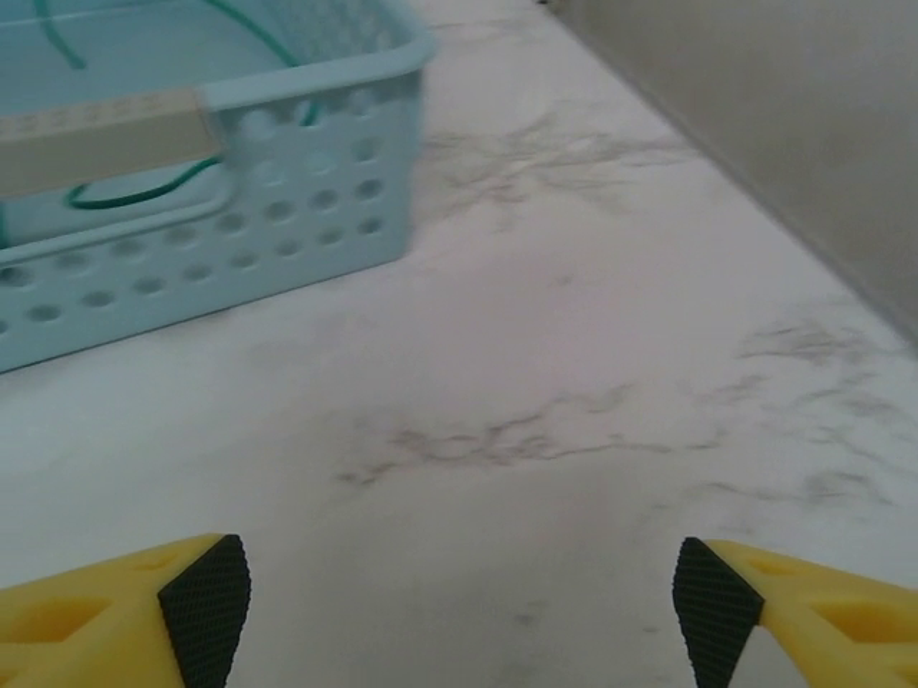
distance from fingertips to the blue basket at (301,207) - 4.9 inches
